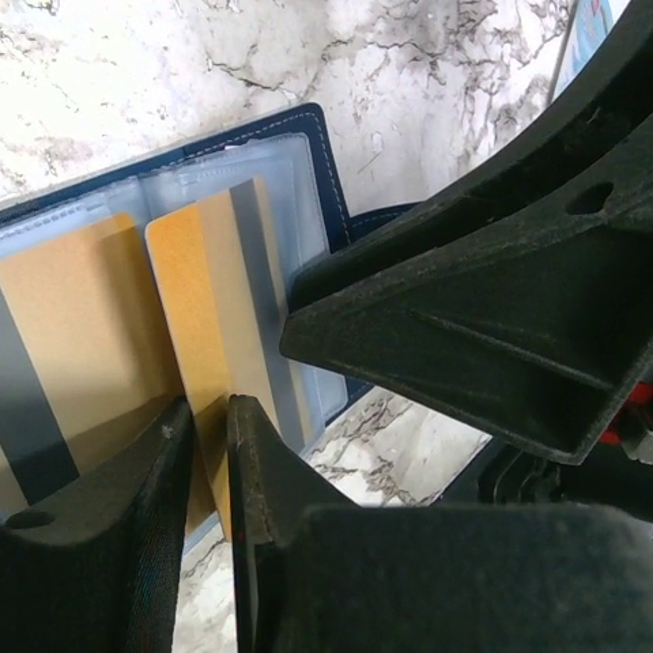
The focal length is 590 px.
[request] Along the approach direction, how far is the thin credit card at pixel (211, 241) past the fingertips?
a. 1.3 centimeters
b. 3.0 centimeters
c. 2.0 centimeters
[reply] b
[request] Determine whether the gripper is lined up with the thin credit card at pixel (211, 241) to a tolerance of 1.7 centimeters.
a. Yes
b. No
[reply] b
